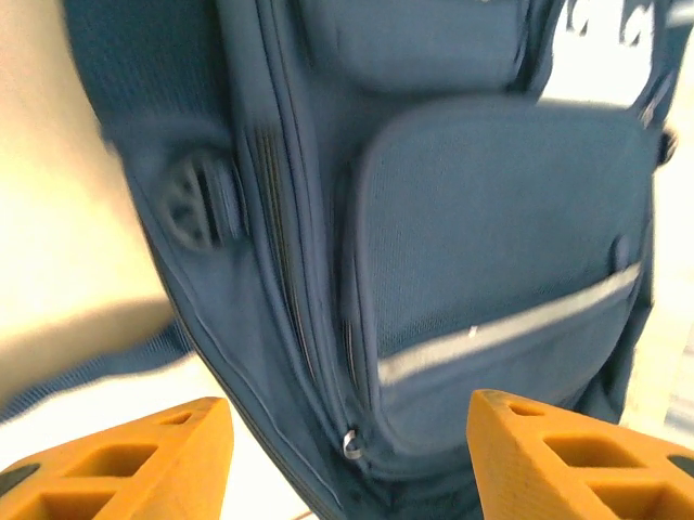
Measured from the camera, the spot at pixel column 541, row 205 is 8.6 in away.
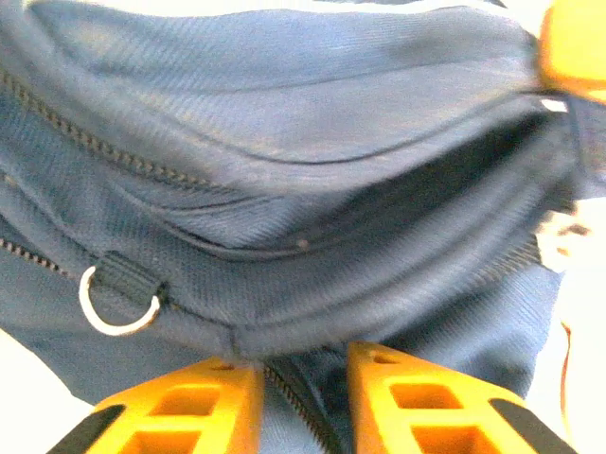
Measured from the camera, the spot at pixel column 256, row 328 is 3.0 in away.
